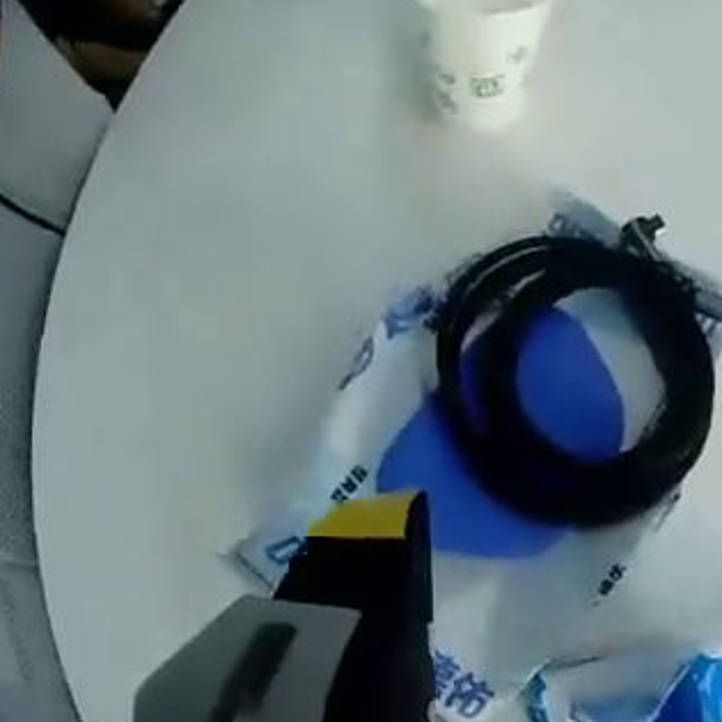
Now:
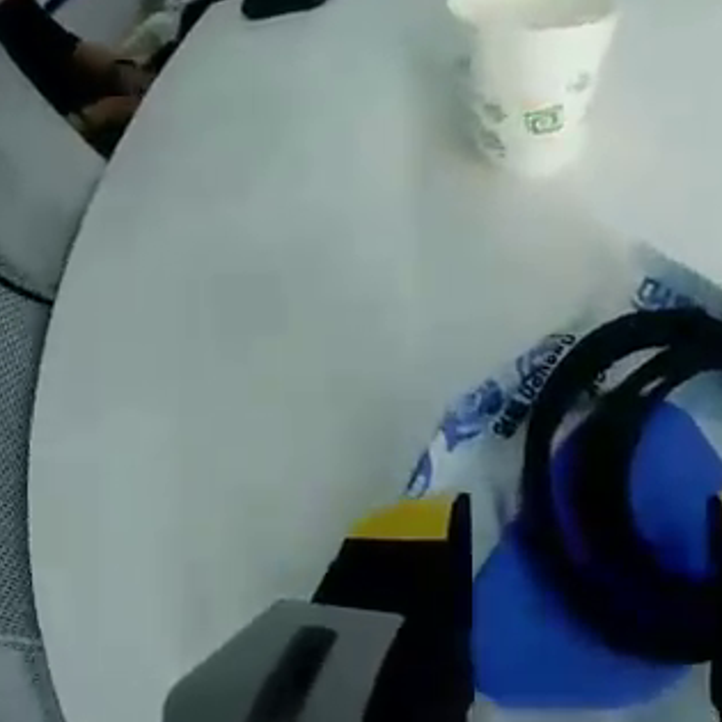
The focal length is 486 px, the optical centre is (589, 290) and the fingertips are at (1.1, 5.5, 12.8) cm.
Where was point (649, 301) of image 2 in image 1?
[558, 232]
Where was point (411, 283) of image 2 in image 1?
[369, 212]
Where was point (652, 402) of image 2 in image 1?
[545, 308]
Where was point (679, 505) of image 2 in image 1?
[566, 394]
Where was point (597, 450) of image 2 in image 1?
[496, 344]
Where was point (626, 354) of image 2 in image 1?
[534, 272]
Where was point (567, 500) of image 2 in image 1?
[473, 383]
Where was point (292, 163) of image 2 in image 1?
[278, 115]
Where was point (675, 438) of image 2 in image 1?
[567, 342]
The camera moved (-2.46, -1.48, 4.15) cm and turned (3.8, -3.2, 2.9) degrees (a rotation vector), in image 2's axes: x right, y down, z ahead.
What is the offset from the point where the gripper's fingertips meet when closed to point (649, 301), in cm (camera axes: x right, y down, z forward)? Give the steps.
In image 1: (558, 232)
Lens distortion: small
With the camera's turn undone = (558, 232) rotated by (-3.8, 3.2, -2.9) degrees = (583, 266)
Disparity in x = 583 - 649 = -66 px
Pixels from centre = 583 - 589 = -6 px
Depth = (focal length * move right - pixels from centre * move ahead) / disparity = (486 * (-2.46) - (-6) * 4.15) / (-66) = (-1195.56 - (-24.9)) / (-66) = -1170.66 / (-66) = 17.7 cm
Right of the camera = (x - centre x) * depth / focal length = (649 - 589) * 17.7 / 486 = 2.2 cm
Down from the camera = (y - centre y) * depth / focal length = (301 - 290) * 17.7 / 486 = 0.4 cm
Offset = (right, down, depth) - fingertips = (2.2, 0.4, 17.7) - (1.1, 5.5, 12.8) = (1.1, -5.1, 4.9) cm
Would closing now pinch that exact spot? no
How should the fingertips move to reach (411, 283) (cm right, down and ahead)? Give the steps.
In image 1: (369, 212)
Lens distortion: too large to triangulate
Estimated depth: about 18.6 cm
Right of the camera: about -7.2 cm
Down from the camera: about -0.3 cm
Offset = (right, down, depth) - fingertips = (-7.2, -0.3, 18.6) - (1.1, 5.5, 12.8) = (-8.3, -5.8, 5.8) cm
Would closing now pinch that exact spot? no
